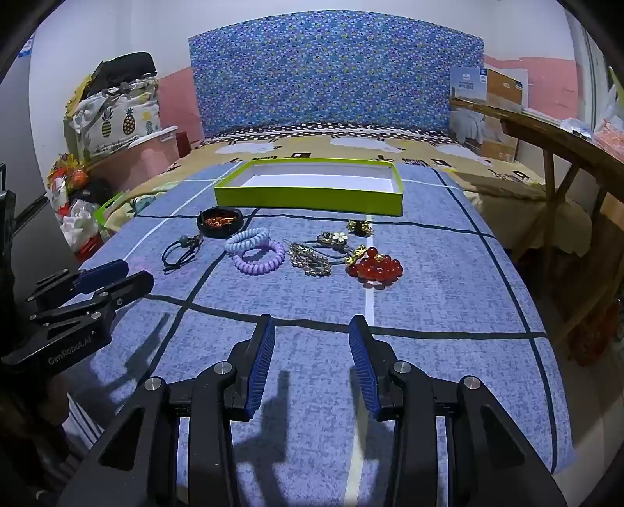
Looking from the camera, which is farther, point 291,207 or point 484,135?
point 484,135

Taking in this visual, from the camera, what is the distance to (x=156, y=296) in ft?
0.662

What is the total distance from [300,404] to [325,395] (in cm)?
1.6

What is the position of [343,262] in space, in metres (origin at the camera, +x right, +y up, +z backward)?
(0.032, -0.001, -0.234)

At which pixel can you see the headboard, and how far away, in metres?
(332, 74), 1.126 metres

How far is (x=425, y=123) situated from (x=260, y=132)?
41.84 inches

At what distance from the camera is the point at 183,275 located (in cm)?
22.7

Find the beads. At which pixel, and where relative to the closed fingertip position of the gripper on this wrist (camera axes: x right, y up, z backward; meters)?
[376, 267], offset (0.058, 0.031, -0.080)

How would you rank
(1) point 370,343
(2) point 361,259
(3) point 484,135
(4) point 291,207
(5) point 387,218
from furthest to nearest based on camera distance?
(3) point 484,135 > (4) point 291,207 > (5) point 387,218 > (2) point 361,259 > (1) point 370,343

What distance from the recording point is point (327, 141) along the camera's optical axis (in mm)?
1016

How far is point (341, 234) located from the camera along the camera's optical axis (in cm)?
24.8

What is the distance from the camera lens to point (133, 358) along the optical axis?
0.146 meters

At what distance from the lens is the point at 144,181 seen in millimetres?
939

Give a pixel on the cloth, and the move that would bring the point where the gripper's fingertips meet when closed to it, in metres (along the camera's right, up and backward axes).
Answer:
(429, 281), offset (0.111, 0.018, -0.077)

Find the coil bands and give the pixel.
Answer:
(256, 250)

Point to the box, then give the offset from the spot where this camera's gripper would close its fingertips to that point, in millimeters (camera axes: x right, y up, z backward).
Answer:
(312, 201), offset (2, 118, -189)

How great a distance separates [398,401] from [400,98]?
162.3 cm

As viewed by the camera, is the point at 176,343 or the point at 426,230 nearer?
the point at 176,343

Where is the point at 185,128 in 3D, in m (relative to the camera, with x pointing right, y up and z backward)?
(-0.883, 0.948, -1.348)

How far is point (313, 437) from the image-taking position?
0.364ft

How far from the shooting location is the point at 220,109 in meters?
1.298

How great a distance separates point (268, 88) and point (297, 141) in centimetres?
58.6
